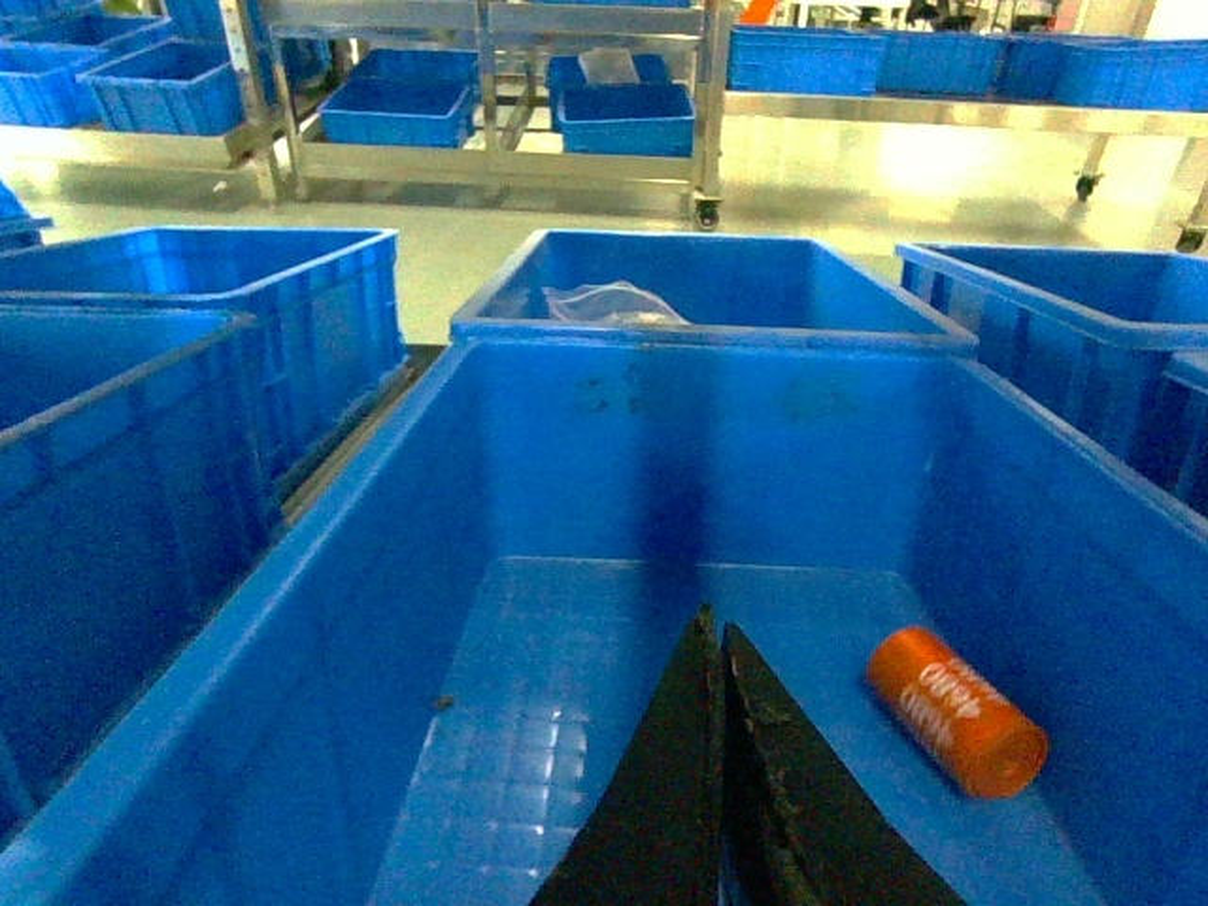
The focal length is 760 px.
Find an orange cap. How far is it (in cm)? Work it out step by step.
Pixel: (959, 712)
Endpoints: (925, 748), (985, 680)
Apparent size = √((985 − 925)² + (748 − 680)²) = 91 px
True size ≈ 4.3 cm
Depth = focal length × true size ÷ apparent size = 760 × 4.3 ÷ 91 = 35.9 cm
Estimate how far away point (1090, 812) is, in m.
0.311
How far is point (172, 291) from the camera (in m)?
0.942
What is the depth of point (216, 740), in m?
0.181
